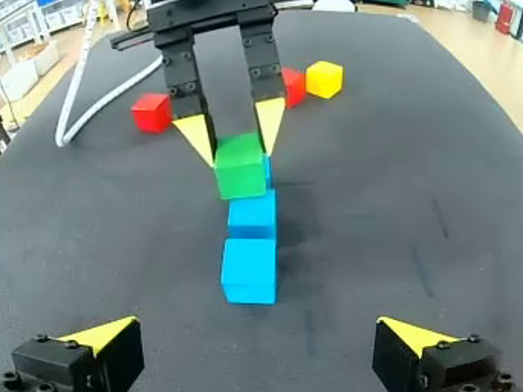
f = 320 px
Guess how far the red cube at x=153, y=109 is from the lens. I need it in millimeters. 295 millimeters
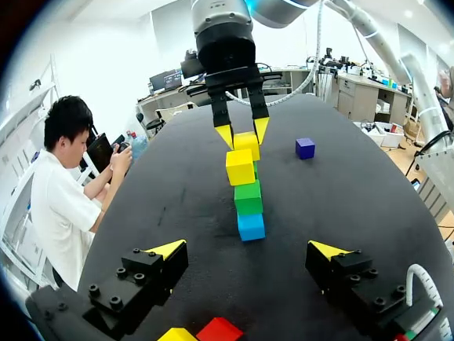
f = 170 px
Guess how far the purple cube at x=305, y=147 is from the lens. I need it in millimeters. 297 millimeters
